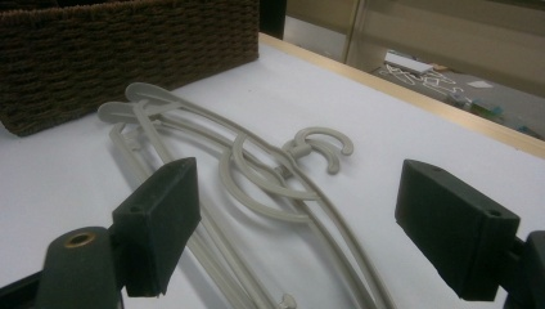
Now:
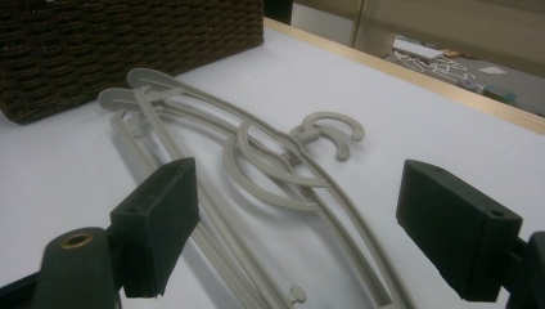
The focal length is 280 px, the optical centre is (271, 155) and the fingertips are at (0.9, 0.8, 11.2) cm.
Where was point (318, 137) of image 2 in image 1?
[309, 151]
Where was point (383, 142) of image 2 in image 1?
[372, 156]
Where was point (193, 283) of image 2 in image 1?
[189, 292]
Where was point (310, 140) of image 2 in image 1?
[302, 155]
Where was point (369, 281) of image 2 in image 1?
[356, 290]
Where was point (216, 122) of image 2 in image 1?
[212, 137]
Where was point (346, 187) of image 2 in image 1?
[335, 200]
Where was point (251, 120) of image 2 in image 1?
[245, 134]
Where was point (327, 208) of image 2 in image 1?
[318, 220]
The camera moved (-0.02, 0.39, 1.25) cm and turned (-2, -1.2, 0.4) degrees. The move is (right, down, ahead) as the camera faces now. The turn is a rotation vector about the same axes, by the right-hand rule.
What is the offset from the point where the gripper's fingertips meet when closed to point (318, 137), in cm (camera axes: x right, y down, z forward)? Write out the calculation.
Same point in image 1: (309, 151)
Lens distortion: small
Corrected for the turn = (309, 151) rotated by (2, 1.2, -0.4) degrees = (315, 141)
Disparity in y = 141 - 137 = 4 px, too small to triangulate
Depth by eye: about 28.3 cm
Right of the camera = (x - centre x) * depth / focal length = (318 - 271) * 28.3 / 280 = 4.8 cm
Down from the camera = (y - centre y) * depth / focal length = (137 - 155) * 28.3 / 280 = -1.8 cm
Offset = (right, down, depth) - fingertips = (4.8, -1.8, 28.3) - (0.9, 0.8, 11.2) = (3.9, -2.6, 17.1) cm
If I closed now, would that point be between the fingertips? no
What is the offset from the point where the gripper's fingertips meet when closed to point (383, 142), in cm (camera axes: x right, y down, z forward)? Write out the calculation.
Same point in image 1: (372, 156)
Lens distortion: small
Corrected for the turn = (372, 156) rotated by (2, 1.2, -0.4) degrees = (379, 145)
Disparity in x = 379 - 383 = -4 px, too small to triangulate
Depth by eye: about 30.4 cm
Right of the camera: about 12.3 cm
Down from the camera: about -1.5 cm
Offset = (right, down, depth) - fingertips = (12.3, -1.5, 30.4) - (0.9, 0.8, 11.2) = (11.4, -2.3, 19.2) cm
If I closed now, would that point be between the fingertips? no
